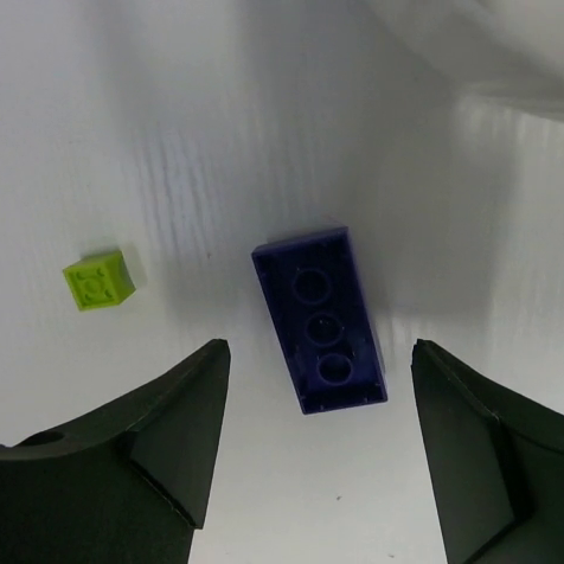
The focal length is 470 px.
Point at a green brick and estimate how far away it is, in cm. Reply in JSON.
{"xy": [98, 280], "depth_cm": 15.8}
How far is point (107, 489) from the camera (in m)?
0.067
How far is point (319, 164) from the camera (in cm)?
14.8
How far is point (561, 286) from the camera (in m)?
0.157
